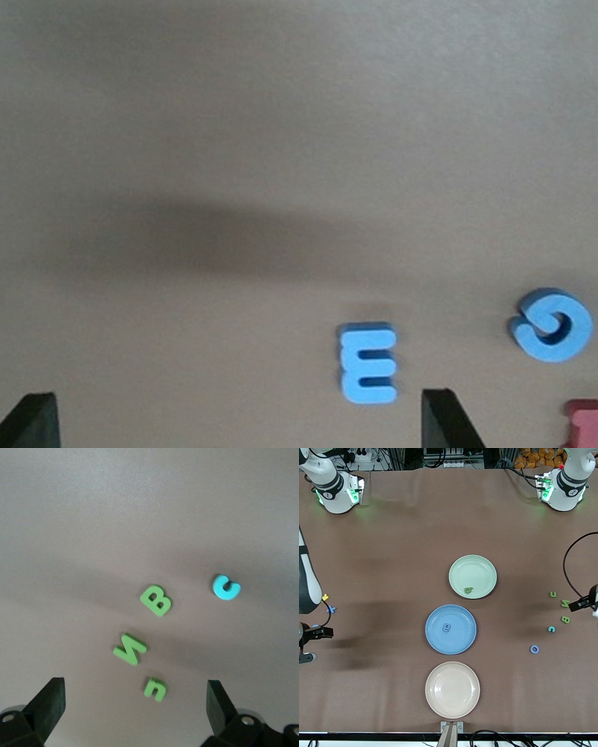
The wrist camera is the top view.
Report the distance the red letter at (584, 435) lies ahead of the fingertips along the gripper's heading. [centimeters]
10.5 centimeters along the approach axis.
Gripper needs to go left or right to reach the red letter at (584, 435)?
I'd say right.
